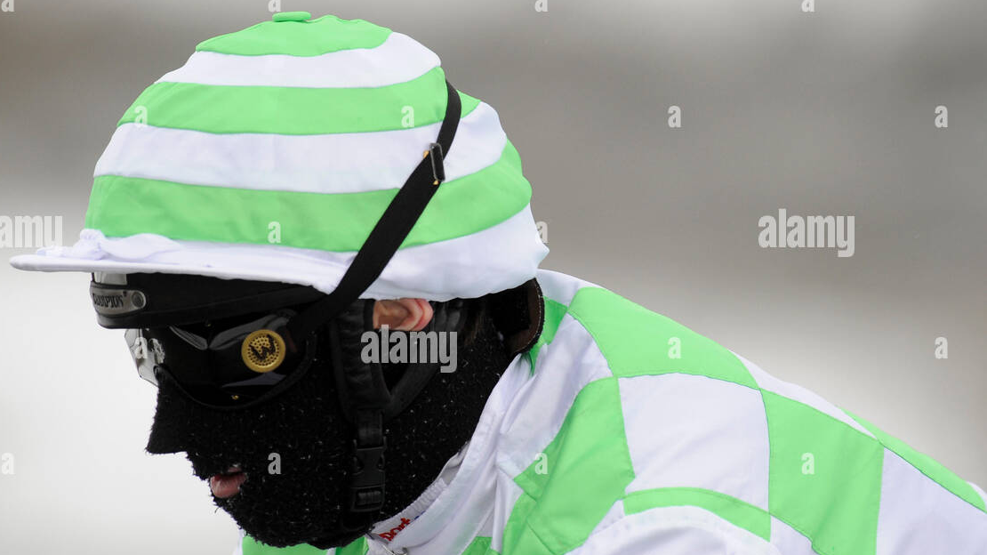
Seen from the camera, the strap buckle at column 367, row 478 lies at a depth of 145 cm.
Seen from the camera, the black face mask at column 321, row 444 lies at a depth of 144 cm.
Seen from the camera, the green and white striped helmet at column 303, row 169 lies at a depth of 136 cm.
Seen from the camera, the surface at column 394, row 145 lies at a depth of 139 cm.
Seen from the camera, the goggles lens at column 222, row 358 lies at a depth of 140 cm.
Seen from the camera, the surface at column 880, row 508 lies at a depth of 145 cm.
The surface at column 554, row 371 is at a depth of 147 cm.
